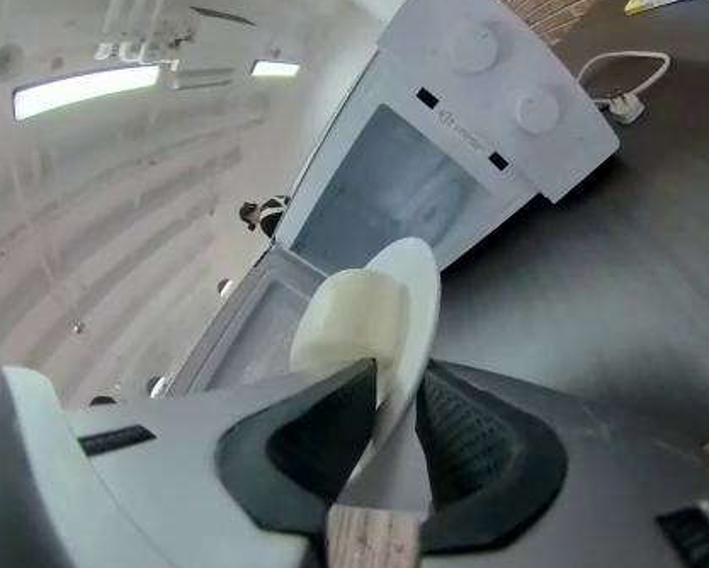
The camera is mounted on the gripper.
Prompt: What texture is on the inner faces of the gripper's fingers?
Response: A fine grid of small bumps

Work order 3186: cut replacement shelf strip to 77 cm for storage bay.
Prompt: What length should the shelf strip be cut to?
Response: 77 cm

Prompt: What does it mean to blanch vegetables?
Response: Boil briefly, then cool in ice water

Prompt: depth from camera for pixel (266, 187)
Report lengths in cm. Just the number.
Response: 512.5

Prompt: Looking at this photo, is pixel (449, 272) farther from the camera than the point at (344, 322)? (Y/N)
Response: Y

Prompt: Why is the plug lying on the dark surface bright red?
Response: The plug isn't red; it's white.

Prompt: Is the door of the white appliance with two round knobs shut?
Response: No, it's open.

